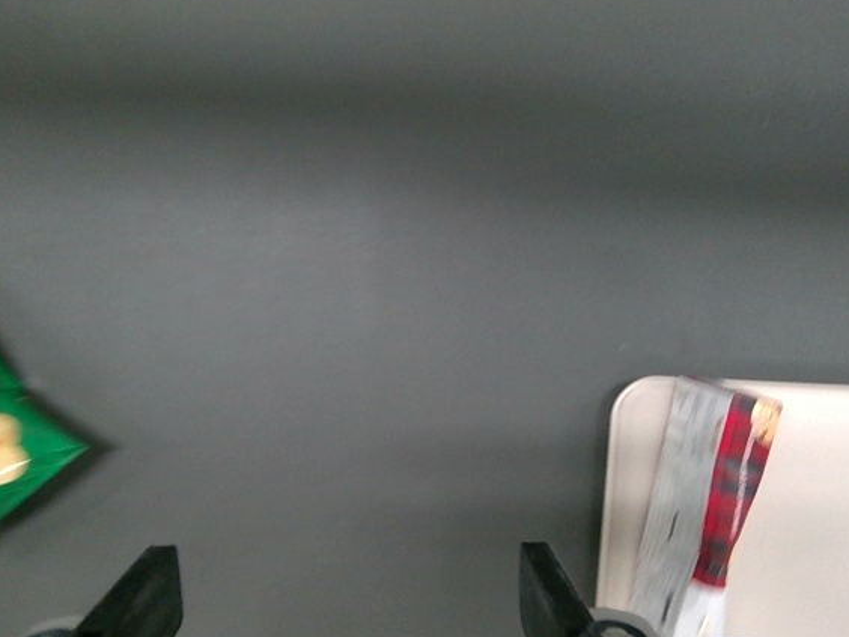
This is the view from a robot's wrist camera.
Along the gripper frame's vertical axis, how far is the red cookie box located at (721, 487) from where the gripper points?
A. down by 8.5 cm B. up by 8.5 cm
A.
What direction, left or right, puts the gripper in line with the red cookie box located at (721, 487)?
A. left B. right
B.
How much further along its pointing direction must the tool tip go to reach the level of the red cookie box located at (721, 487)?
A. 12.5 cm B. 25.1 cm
B.
